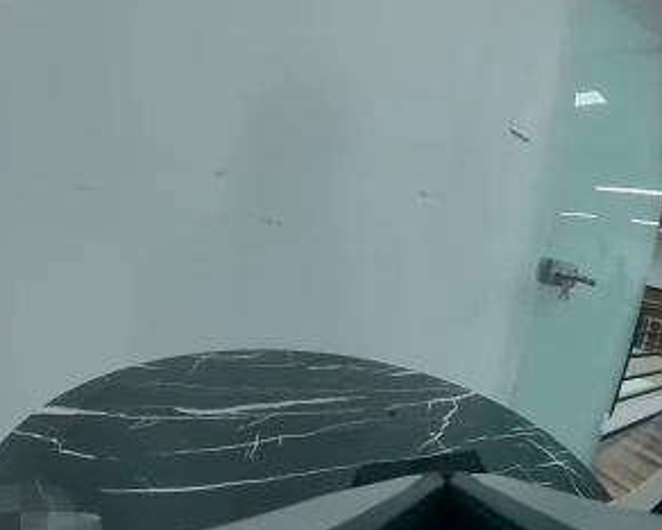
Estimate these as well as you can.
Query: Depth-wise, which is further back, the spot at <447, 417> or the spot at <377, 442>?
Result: spot at <447, 417>
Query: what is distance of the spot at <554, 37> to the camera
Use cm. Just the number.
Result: 91.0
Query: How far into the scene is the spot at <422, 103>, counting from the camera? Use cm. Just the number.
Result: 84.4
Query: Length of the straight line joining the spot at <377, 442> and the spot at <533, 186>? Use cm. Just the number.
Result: 92.3
